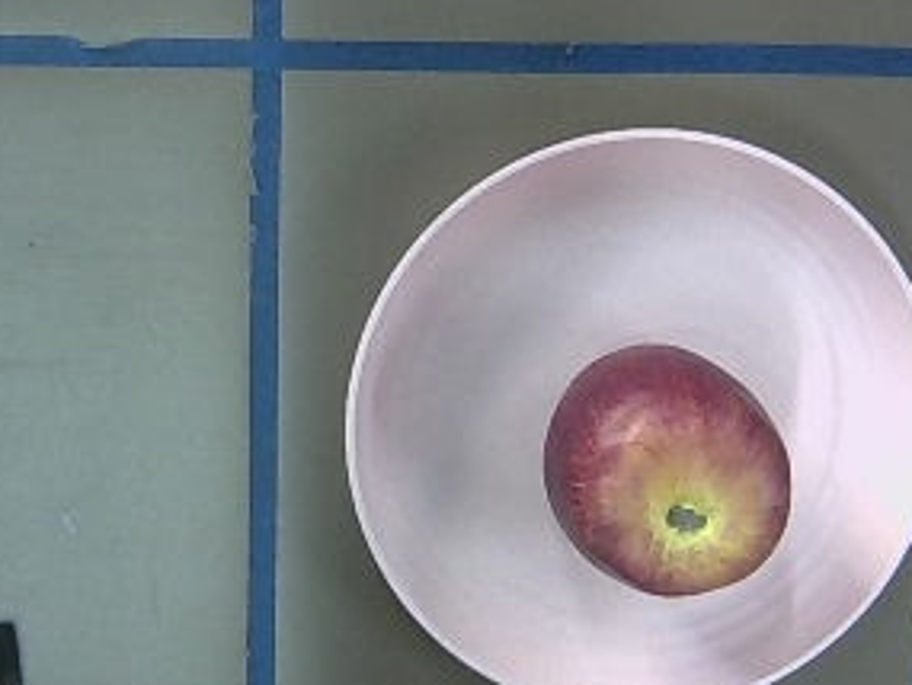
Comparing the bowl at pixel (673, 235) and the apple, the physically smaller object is the apple.
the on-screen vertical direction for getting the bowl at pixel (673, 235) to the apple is down
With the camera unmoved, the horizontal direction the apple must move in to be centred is left.
